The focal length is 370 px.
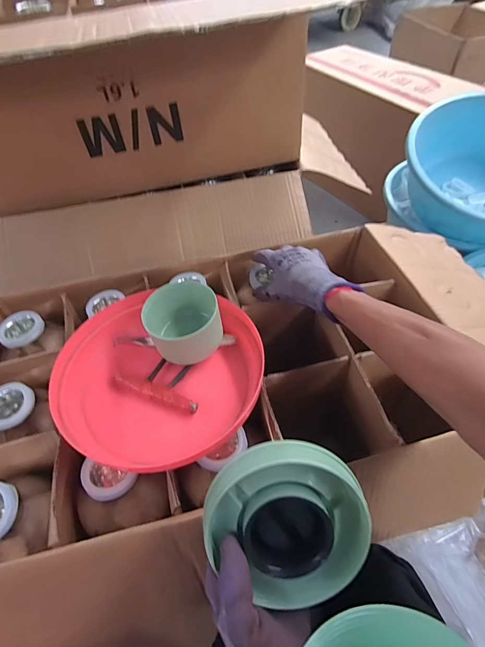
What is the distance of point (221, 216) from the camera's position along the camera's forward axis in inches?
26.29

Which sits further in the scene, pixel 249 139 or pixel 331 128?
pixel 331 128

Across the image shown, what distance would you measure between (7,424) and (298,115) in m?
0.645

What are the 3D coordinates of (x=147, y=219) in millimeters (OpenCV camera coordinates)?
(-168, -184, 655)

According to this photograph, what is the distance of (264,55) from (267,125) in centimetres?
10.8

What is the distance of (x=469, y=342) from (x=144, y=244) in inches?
20.81

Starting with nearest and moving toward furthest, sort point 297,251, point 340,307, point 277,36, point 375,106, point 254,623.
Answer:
point 254,623 → point 340,307 → point 297,251 → point 277,36 → point 375,106

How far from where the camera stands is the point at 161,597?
0.377m

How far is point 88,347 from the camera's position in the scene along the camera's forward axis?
0.449 metres

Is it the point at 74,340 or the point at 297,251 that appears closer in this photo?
the point at 74,340

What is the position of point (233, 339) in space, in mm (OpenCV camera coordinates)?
(-11, 20, 460)

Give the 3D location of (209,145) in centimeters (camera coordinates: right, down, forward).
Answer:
(-5.9, -31.4, 65.1)

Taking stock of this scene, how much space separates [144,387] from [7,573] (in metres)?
0.208

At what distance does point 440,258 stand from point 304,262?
27.2 cm

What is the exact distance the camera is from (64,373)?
1.365ft

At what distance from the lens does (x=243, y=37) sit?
1.748 feet

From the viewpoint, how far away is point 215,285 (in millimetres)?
611

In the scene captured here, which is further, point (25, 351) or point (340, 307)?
point (25, 351)

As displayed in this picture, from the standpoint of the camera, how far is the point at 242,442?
1.296ft

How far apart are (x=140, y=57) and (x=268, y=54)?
19.0 cm

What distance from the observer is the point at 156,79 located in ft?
1.801

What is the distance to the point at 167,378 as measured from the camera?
450mm

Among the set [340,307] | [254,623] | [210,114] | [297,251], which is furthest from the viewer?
[210,114]
